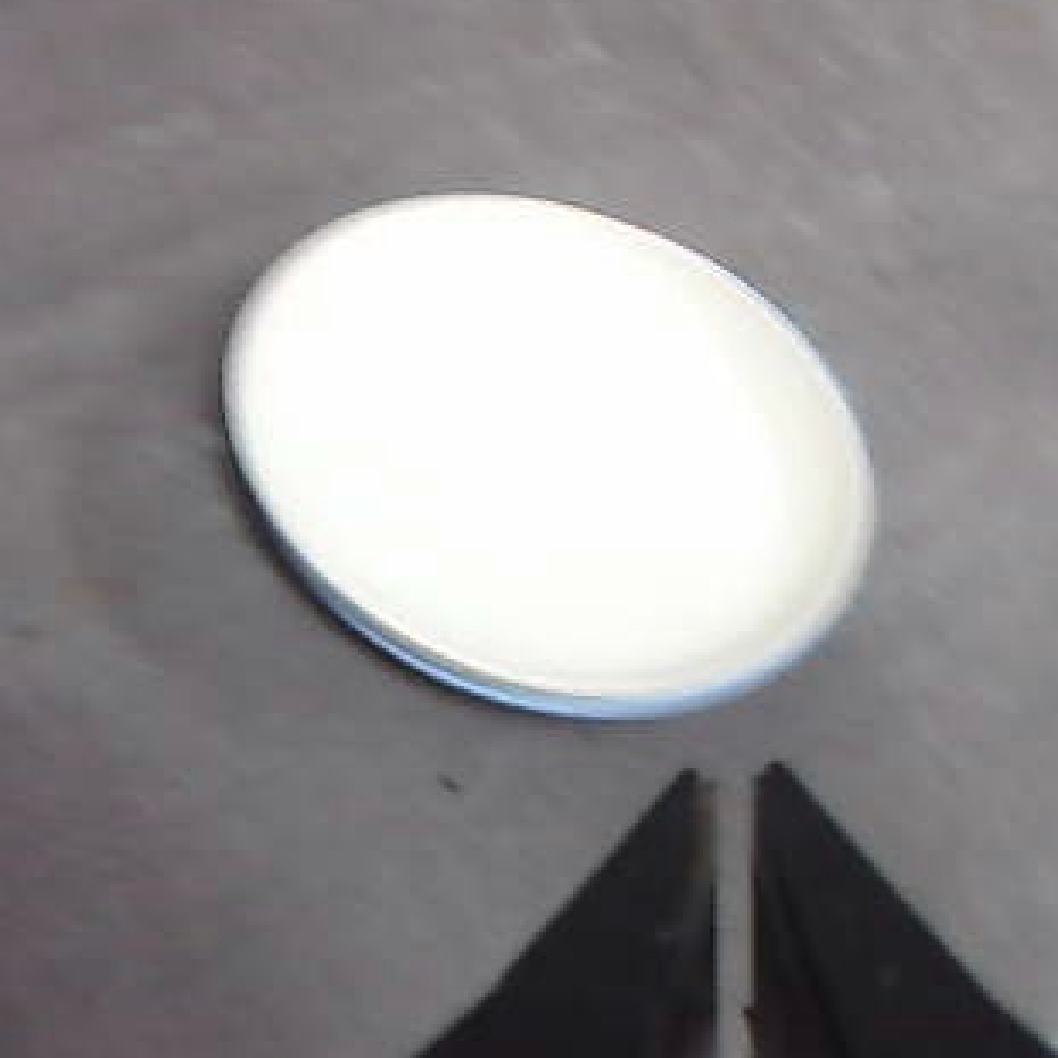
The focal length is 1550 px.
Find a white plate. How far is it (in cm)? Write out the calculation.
Position in the image: (547, 445)
Edge pixels: (225, 351), (866, 565)
Apparent size = sqrt((866 - 225)^2 + (565 - 351)^2) = 676 px
True size ≈ 21.4 cm
Distance = focal length * true size / apparent size = 1550 * 21.4 / 676 = 49.1 cm
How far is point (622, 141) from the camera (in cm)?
62.5
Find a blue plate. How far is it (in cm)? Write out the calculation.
Position in the image: (592, 701)
Edge pixels: (225, 345), (863, 570)
Apparent size = sqrt((863 - 225)^2 + (570 - 345)^2) = 677 px
True size ≈ 21.4 cm
Distance = focal length * true size / apparent size = 1550 * 21.4 / 677 = 49.0 cm
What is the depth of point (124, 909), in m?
0.396
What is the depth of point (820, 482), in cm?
53.0
